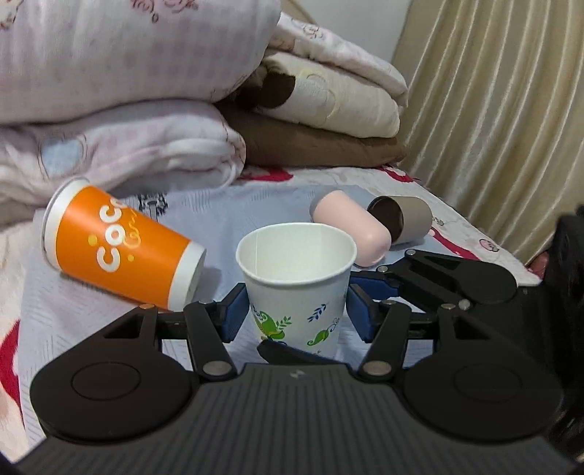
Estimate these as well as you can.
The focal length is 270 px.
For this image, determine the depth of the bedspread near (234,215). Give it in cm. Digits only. 35.7
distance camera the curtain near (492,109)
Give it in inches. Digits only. 32.5
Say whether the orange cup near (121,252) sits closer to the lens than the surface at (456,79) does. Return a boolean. True
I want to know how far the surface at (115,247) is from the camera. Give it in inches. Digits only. 6.5
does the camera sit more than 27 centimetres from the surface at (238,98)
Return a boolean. True
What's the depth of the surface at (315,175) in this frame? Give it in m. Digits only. 0.609
